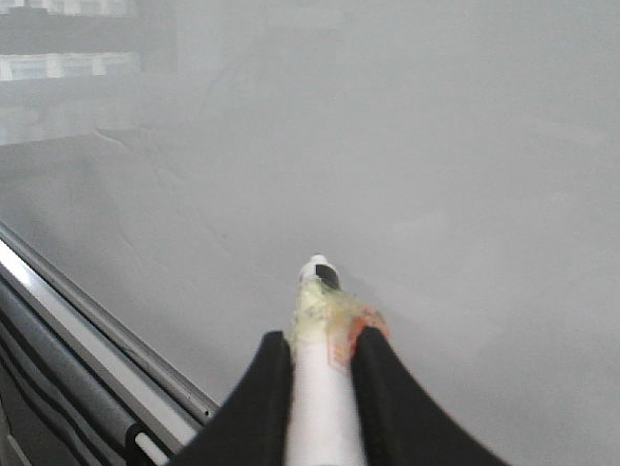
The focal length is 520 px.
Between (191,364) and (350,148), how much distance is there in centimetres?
20.6

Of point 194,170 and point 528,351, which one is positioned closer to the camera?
point 528,351

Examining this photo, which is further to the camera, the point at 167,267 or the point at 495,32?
the point at 167,267

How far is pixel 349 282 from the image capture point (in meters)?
0.23

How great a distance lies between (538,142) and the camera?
0.16m

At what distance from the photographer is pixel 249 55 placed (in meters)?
0.24

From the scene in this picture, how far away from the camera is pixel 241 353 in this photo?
0.980 feet

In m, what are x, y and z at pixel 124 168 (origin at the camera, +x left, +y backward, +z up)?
(0.124, -0.350, 0.043)

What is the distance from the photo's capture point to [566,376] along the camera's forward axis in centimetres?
17.0

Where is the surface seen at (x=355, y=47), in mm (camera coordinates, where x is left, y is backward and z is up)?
(-17, -197, 71)

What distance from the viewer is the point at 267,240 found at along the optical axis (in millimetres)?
257

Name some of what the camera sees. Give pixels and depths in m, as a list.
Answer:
- whiteboard (488, 198): 0.173 m
- marker (321, 408): 0.086 m

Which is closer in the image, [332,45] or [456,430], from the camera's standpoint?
[456,430]

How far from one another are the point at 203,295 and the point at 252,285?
52mm

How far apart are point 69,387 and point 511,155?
0.52m

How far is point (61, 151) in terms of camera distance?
42.0cm

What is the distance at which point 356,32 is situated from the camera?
0.20 m

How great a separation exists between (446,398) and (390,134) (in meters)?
0.11
